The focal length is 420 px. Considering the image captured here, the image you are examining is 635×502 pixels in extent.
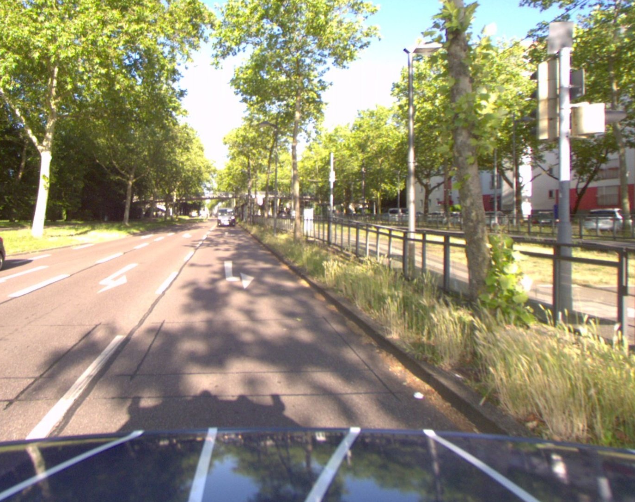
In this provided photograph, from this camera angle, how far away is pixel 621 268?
4.30 metres

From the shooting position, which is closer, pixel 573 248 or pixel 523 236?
pixel 573 248

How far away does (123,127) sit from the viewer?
2360 cm

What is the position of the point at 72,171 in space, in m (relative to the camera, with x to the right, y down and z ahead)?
(-27.11, -8.59, 40.67)

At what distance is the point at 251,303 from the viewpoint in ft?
25.5

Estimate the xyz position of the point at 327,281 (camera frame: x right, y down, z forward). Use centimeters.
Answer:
(4, 54, 803)

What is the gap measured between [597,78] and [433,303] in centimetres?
2225

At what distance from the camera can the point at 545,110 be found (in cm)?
659

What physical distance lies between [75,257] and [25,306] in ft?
29.9

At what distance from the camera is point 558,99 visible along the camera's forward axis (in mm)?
6496

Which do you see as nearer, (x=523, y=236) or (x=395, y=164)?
(x=523, y=236)

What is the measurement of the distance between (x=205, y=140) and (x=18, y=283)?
66.1 m

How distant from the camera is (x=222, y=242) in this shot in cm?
2267

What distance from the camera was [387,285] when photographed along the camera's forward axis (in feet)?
27.1

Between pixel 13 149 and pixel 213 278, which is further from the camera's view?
pixel 13 149

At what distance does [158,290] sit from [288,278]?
10.8 ft

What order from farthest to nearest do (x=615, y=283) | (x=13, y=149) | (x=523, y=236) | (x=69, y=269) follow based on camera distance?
(x=13, y=149), (x=523, y=236), (x=69, y=269), (x=615, y=283)

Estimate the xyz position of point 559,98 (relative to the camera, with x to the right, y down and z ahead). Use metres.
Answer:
(3.05, -2.07, 6.47)

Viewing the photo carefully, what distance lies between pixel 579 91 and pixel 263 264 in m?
8.95

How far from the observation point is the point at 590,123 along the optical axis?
6.30 metres

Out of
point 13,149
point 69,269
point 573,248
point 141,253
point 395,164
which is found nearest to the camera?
point 573,248

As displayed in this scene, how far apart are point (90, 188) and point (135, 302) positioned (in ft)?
168

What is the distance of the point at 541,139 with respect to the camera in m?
6.59
